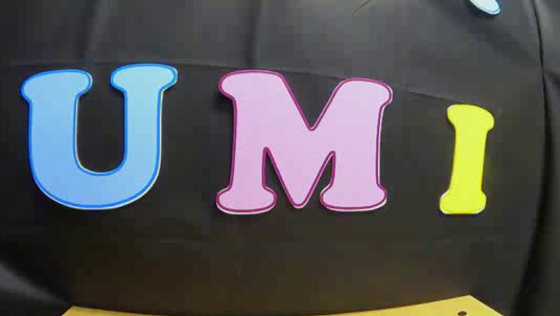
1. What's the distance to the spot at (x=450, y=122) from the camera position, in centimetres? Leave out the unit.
72.6
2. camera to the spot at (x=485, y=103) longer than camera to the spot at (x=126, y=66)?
yes
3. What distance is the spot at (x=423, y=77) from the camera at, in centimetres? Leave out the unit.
72.4
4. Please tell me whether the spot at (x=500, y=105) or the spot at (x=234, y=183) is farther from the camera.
spot at (x=500, y=105)
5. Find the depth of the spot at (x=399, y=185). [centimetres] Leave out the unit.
70.4
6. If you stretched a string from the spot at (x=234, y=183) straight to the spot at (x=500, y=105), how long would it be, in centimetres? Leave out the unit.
72.2
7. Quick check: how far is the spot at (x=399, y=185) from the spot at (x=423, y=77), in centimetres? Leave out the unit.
29.5
